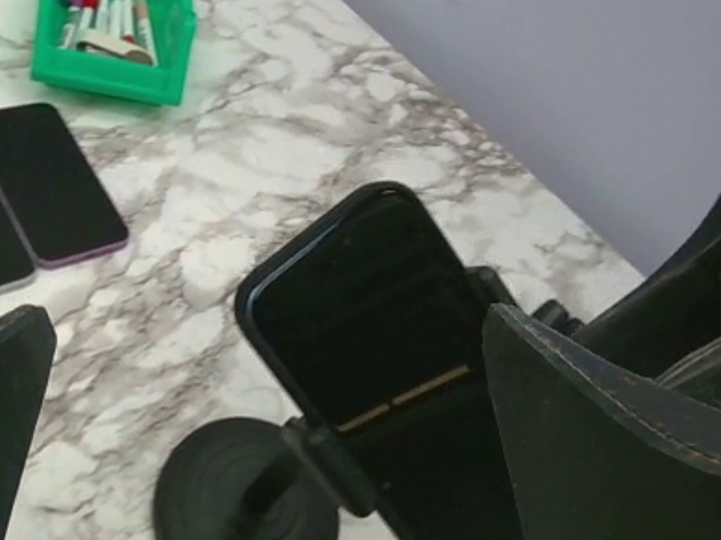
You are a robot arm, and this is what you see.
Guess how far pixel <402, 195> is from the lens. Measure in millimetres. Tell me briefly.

The camera is separated from pixel <402, 195> by 243 millimetres.

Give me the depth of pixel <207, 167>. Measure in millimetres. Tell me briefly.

Seen from the camera, pixel <207, 167> lies at a depth of 591 millimetres.

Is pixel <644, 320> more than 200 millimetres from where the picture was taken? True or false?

True.

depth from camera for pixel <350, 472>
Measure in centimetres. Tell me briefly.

Pixel <350, 472> has a depth from the camera of 24.4 centimetres.

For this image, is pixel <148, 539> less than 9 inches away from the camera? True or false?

False.

